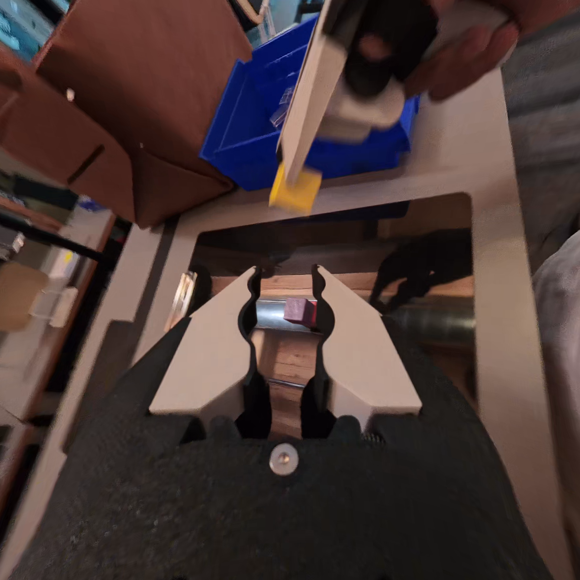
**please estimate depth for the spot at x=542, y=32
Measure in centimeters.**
135.9 centimeters.

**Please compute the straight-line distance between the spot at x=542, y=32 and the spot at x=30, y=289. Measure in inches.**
125.2 inches.

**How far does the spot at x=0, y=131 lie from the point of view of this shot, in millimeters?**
343 millimeters.

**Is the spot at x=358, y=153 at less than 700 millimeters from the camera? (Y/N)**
Y.

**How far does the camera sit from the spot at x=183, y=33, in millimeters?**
374 millimeters.

